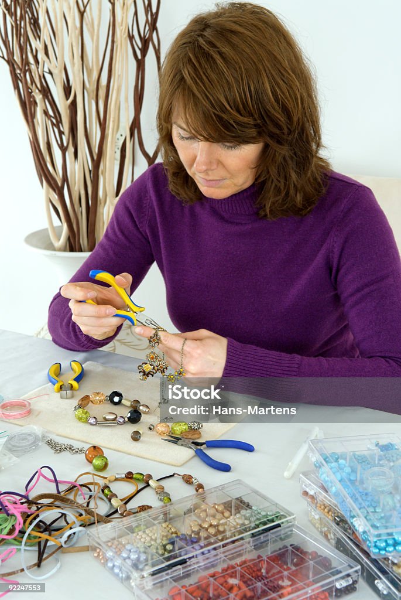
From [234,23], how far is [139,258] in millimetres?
579

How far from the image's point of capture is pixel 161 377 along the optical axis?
1127mm

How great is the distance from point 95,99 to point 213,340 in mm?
1348

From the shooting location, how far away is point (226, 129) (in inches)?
41.7

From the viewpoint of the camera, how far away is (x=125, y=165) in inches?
88.9

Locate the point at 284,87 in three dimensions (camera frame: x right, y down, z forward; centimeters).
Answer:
(14, -36, 108)

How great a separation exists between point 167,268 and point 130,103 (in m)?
1.18

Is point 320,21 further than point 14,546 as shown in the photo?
Yes

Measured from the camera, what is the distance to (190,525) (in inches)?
28.5

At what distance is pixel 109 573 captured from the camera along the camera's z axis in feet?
2.25

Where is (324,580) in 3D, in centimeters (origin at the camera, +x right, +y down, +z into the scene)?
(13, 29, 64)

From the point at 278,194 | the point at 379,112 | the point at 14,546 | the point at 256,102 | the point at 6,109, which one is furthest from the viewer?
the point at 6,109

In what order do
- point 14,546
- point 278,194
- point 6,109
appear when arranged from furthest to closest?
point 6,109
point 278,194
point 14,546

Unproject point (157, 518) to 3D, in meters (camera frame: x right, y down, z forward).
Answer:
(-0.05, 0.26, 0.74)

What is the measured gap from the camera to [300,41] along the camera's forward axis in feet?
6.36

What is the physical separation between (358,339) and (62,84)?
141cm

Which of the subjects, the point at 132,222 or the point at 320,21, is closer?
the point at 132,222

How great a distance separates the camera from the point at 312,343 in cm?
138

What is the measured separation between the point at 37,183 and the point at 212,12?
1.67 metres

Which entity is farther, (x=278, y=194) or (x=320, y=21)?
(x=320, y=21)

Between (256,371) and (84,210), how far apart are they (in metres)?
1.33

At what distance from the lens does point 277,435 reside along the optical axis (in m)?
0.99

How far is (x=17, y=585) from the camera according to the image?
2.21ft
